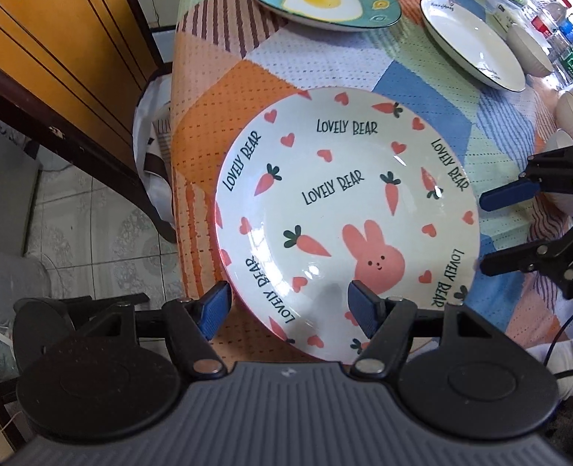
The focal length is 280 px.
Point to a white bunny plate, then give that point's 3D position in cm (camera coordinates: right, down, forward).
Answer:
(342, 222), at (4.0, -0.7, 19.7)

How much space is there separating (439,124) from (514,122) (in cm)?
16.5

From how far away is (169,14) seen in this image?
987 mm

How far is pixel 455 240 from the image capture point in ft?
0.629

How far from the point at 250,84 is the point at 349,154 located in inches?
4.22

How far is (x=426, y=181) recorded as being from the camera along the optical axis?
20.8cm

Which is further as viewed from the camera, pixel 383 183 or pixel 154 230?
pixel 154 230

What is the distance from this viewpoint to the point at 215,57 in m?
0.220

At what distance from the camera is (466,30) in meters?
0.284

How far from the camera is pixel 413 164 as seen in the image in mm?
210

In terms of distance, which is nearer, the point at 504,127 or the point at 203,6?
the point at 203,6

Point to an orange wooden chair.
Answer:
(53, 66)

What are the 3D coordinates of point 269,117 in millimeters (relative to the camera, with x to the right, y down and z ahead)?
(-12, -79, 180)

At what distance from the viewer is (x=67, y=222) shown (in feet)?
2.802

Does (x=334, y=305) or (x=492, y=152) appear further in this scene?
(x=492, y=152)

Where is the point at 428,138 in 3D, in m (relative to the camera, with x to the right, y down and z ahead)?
(0.118, -0.077, 0.198)

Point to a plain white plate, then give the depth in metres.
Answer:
[473, 43], 0.281 metres

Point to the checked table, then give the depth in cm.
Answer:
[224, 96], 21.2 cm

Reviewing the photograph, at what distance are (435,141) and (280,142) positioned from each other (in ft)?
0.420

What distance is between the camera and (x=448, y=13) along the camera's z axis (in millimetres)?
279

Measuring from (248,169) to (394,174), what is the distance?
117mm
